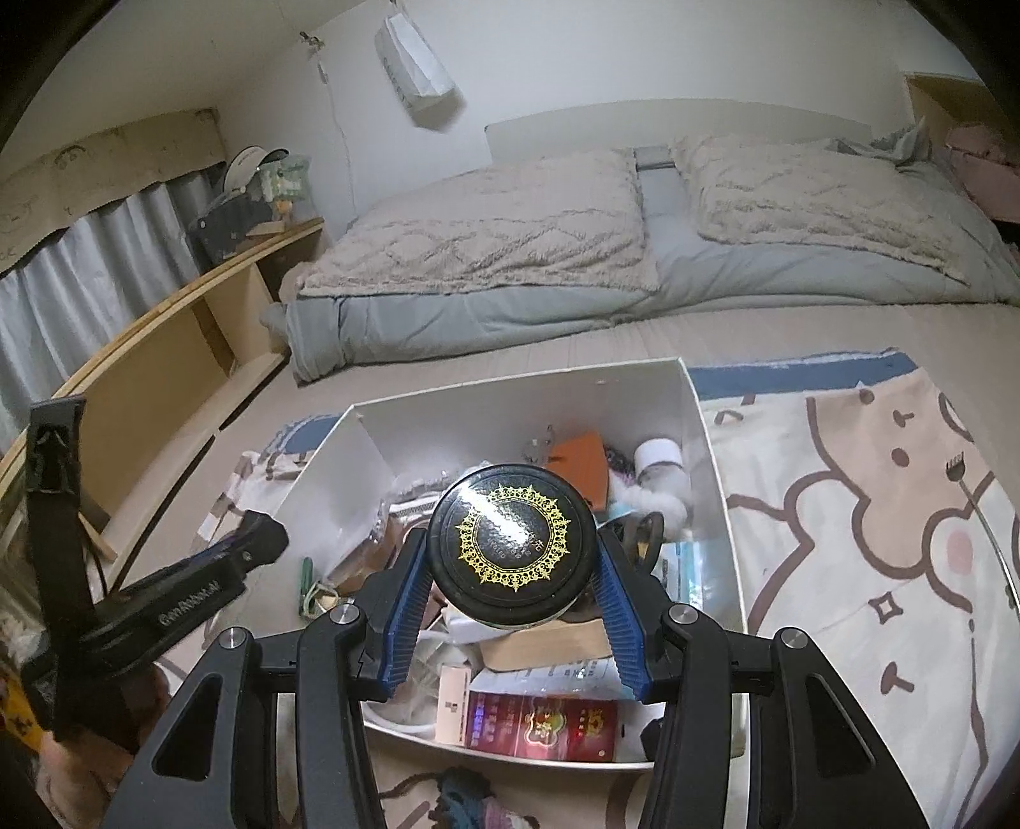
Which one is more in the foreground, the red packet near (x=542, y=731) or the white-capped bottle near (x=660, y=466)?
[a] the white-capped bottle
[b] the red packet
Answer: [b]
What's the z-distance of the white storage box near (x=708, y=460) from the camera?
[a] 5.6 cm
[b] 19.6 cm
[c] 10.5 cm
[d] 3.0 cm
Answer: [b]
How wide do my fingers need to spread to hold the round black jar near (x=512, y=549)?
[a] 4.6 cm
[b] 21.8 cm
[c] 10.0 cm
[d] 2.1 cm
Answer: [a]
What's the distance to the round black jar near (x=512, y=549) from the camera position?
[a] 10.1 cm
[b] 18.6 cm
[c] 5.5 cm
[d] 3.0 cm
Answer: [a]
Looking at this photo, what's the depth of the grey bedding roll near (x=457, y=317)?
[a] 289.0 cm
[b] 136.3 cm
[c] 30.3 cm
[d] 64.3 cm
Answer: [d]
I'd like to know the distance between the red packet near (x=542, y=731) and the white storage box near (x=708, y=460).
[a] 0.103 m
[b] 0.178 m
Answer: [b]
